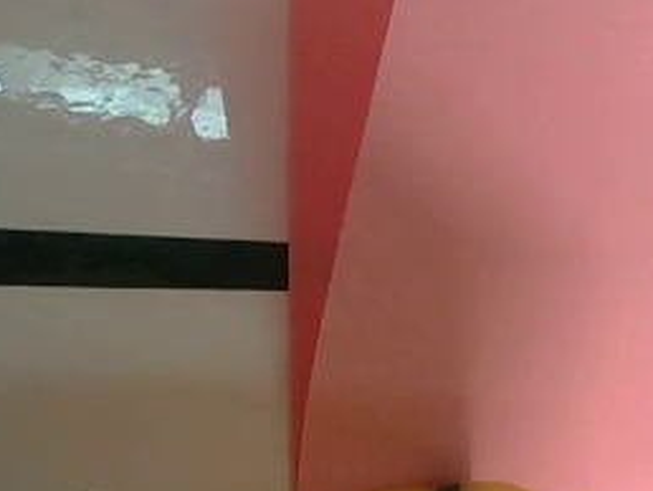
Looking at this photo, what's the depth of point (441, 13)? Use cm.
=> approx. 8.0 centimeters
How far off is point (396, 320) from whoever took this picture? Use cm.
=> approx. 8.7 centimeters
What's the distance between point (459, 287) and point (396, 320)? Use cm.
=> approx. 0.6 centimeters
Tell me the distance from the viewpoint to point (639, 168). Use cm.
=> approx. 9.2 centimeters
